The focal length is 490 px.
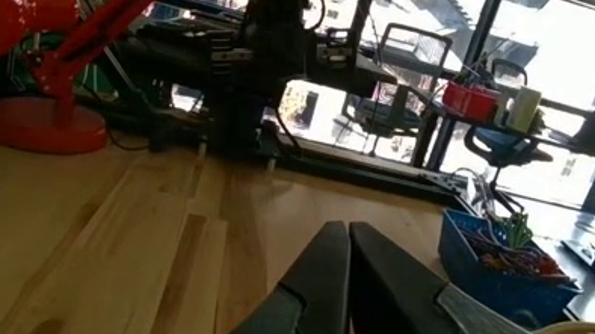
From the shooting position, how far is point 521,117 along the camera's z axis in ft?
7.875

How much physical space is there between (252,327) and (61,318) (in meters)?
0.338

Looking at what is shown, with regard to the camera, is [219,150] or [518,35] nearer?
[219,150]

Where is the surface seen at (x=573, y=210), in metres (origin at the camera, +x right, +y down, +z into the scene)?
(2.086, 0.333, 3.653)

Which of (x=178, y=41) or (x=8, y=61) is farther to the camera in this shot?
(x=178, y=41)

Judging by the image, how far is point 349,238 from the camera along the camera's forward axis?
9.5 cm

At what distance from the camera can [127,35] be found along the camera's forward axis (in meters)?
1.138

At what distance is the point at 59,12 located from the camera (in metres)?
0.570

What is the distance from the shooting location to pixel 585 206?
146.68 inches

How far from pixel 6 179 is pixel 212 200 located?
0.716 ft

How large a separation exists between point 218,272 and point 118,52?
767 mm

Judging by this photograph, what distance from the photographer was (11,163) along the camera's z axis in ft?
1.781

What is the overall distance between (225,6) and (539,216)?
2.725 metres

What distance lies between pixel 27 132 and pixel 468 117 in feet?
7.043

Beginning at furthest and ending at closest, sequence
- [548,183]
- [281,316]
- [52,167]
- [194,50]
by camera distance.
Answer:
1. [548,183]
2. [194,50]
3. [52,167]
4. [281,316]

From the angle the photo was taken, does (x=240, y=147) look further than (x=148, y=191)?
Yes

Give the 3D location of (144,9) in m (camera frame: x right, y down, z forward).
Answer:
(-0.220, -0.226, 0.699)

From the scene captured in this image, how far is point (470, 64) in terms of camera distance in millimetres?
3538

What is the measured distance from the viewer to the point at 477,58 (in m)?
3.545

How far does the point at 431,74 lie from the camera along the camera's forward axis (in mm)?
3433

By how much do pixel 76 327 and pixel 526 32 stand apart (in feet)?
12.560

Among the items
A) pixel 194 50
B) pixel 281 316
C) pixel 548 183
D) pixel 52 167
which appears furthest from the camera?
pixel 548 183

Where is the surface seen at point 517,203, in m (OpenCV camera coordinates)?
(1.594, 0.264, 3.515)
